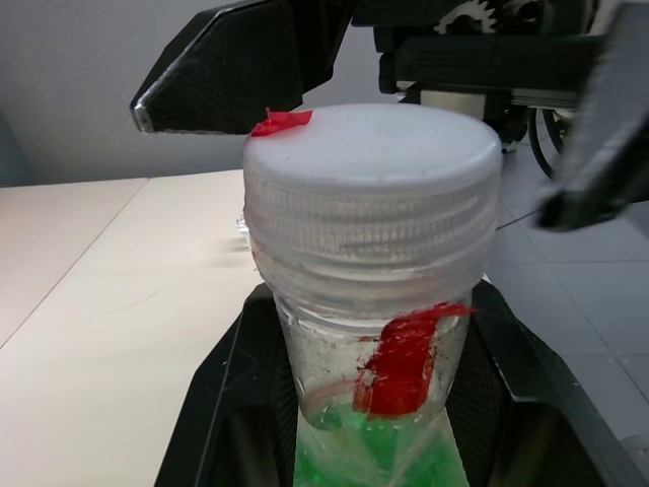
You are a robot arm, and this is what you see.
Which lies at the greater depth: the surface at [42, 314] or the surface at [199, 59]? The surface at [42, 314].
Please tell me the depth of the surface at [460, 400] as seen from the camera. 6.8 cm.
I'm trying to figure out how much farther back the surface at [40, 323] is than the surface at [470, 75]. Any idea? 22.5 cm.
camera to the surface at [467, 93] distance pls 9.7 cm.
